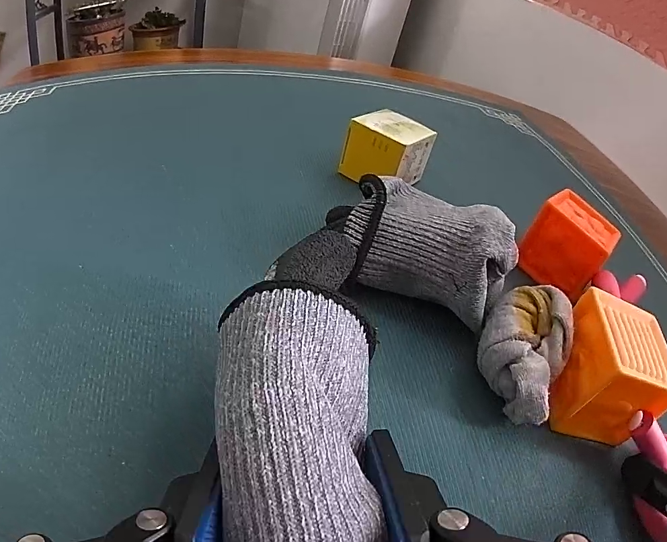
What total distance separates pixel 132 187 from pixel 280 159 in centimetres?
11.0

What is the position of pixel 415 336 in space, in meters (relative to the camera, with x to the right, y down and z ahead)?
(0.041, 0.032, 0.200)

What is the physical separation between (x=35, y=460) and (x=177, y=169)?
20.9 cm

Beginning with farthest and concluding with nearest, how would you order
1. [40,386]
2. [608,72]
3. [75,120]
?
[608,72], [75,120], [40,386]

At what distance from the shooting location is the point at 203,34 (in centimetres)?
135.3

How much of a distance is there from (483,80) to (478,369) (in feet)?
3.416

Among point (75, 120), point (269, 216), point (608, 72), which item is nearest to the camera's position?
point (269, 216)

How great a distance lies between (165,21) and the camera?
114.2 centimetres

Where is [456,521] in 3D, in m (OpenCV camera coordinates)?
(0.026, 0.050, 0.070)

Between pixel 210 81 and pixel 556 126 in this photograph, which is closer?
pixel 210 81

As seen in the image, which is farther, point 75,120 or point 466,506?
point 75,120

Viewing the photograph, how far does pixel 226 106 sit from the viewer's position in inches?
14.23

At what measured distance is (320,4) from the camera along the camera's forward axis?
1.036 m

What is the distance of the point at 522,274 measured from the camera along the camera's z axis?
0.863 ft

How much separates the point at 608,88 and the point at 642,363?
73.9 cm

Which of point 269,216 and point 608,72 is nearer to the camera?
point 269,216

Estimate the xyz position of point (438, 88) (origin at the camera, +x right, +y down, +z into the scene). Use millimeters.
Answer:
(158, -277, 568)

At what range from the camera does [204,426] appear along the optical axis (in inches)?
5.65

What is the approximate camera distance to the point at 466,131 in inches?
17.62

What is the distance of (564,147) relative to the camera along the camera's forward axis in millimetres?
555

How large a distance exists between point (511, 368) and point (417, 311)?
63 millimetres

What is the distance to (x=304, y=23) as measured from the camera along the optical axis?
1.097m

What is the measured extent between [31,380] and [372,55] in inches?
52.58
